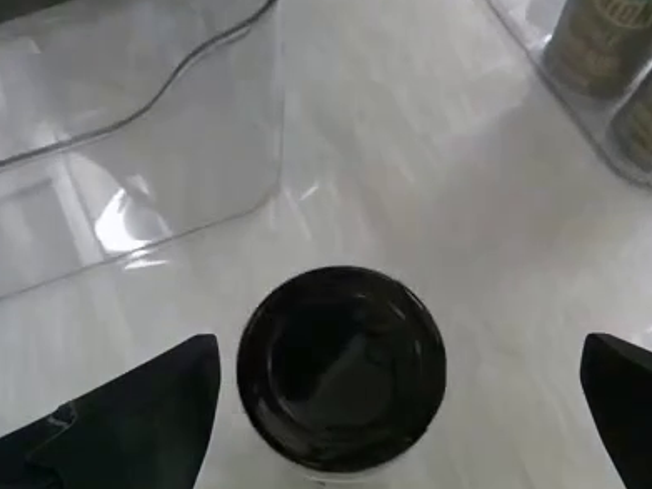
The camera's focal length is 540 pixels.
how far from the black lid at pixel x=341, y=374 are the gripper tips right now ~1.6cm
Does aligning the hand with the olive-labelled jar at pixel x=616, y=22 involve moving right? Yes
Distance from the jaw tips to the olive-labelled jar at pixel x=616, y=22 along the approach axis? ~15.5cm
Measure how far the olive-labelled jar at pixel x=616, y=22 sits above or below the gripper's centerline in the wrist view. 7.5cm up
